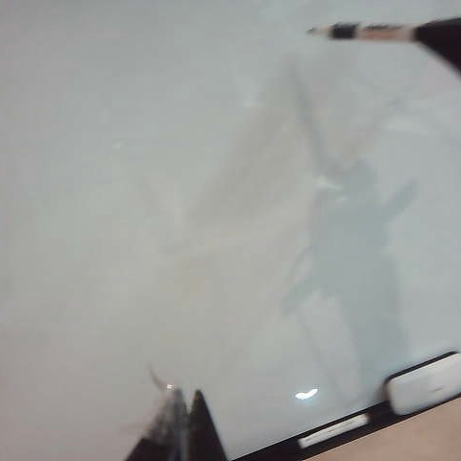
**Question:** Depth of the whiteboard near (106, 192) from the viewer?
**Answer:** about 50.6 centimetres

**Question:** The whiteboard near (106, 192) sits on which side of the fingers, left or right?
**Answer:** left

